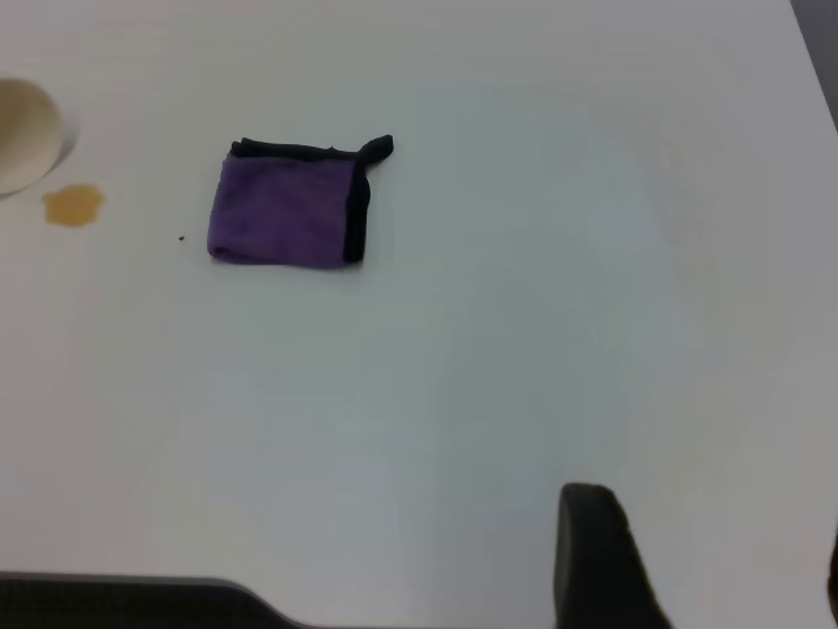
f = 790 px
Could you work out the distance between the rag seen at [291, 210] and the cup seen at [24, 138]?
Roughly 223 millimetres
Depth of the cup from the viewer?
Roughly 620 millimetres
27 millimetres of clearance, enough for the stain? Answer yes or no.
No
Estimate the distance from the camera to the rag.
Roughly 580 millimetres
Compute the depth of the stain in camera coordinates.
Roughly 597 millimetres
